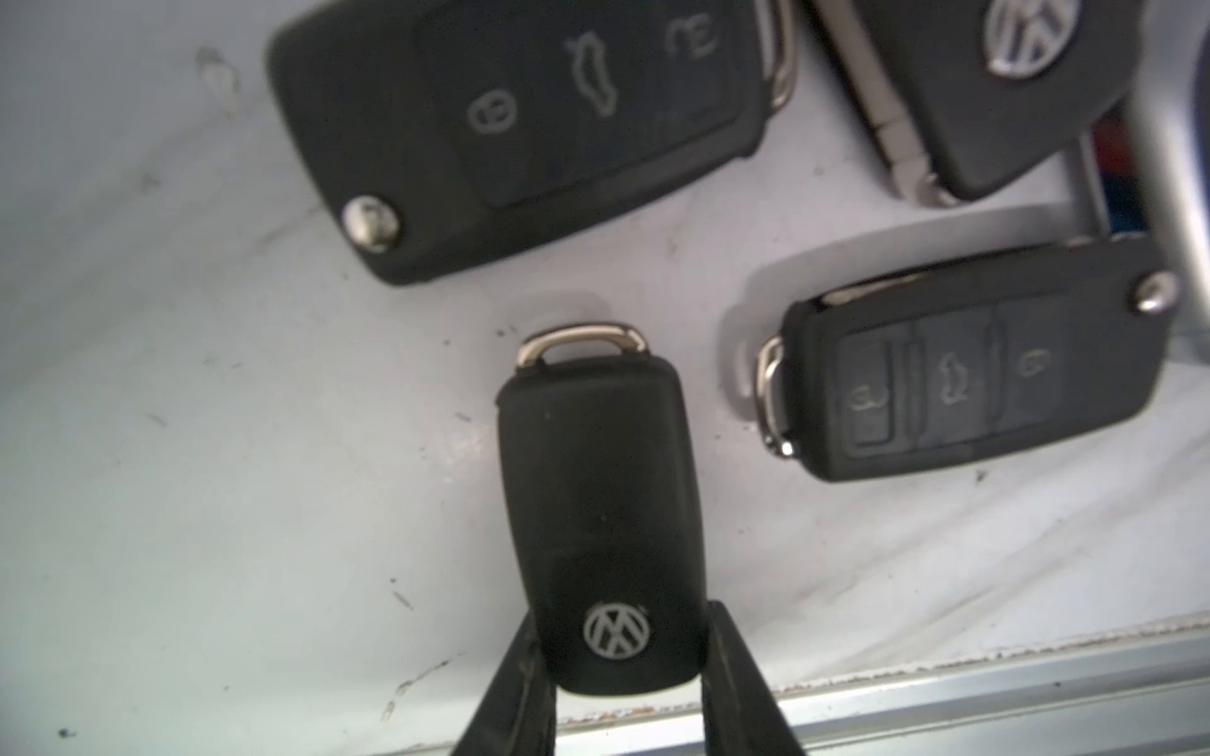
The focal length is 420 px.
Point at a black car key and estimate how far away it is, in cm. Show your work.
Pixel: (968, 360)
Edges: (949, 265), (991, 456)
Size in the image = √((991 − 949)² + (456 − 265)²) = 196 px
Real size ≈ 3.1 cm
Depth = focal length × real size / size in the image = 420 × 3.1 / 196 = 6.6 cm
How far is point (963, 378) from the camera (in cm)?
6.7
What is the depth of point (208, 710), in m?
0.096
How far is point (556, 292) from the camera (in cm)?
7.3
